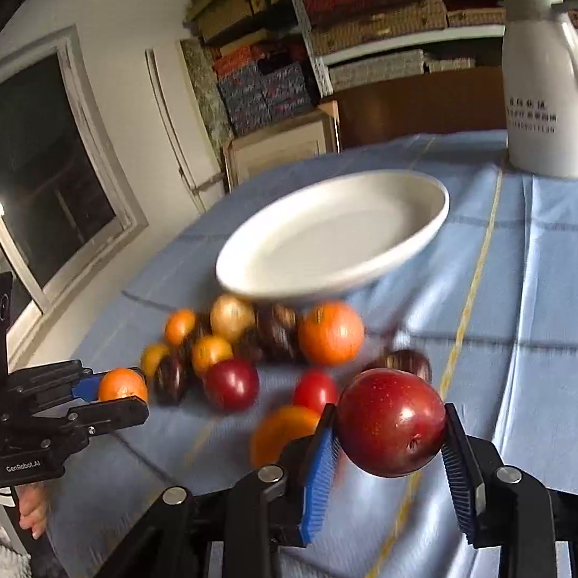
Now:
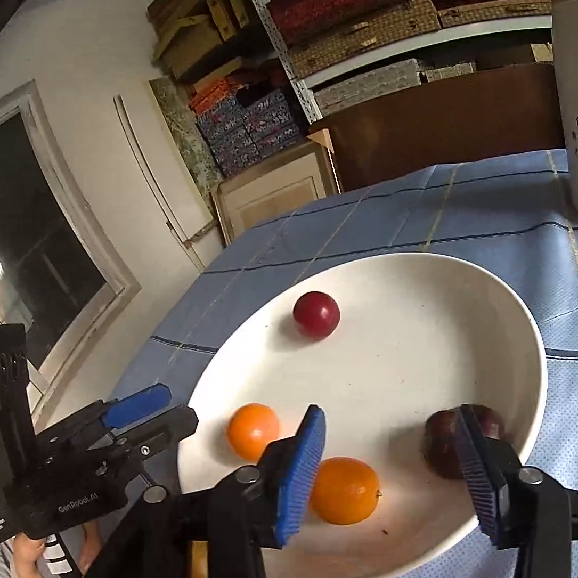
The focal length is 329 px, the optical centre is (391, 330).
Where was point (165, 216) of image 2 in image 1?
[179, 163]
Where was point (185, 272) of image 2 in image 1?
[188, 215]
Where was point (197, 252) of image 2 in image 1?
[202, 199]
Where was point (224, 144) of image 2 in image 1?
[240, 105]
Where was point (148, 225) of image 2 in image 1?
[162, 169]
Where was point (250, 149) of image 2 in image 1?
[264, 113]
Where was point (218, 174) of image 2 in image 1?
[230, 132]
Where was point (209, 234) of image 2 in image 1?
[215, 184]
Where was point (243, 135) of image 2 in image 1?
[259, 99]
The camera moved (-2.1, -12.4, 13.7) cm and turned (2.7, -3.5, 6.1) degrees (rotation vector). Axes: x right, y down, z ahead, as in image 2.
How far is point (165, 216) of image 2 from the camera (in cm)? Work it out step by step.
Match in image 1: (179, 163)
Lens distortion: too large to triangulate
Depth by eye ≈ 112.4 cm
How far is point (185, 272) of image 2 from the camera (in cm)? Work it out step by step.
Match in image 1: (188, 215)
Lens distortion: too large to triangulate
Depth by eye ≈ 125.0 cm
